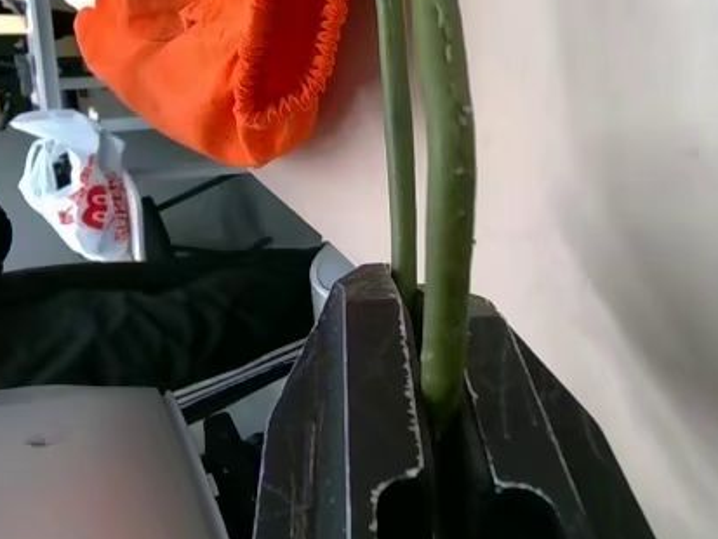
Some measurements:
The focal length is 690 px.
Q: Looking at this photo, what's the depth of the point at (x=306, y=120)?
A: The depth is 188 millimeters.
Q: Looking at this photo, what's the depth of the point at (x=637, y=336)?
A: The depth is 123 millimeters.
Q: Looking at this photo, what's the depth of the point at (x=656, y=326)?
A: The depth is 119 millimeters.
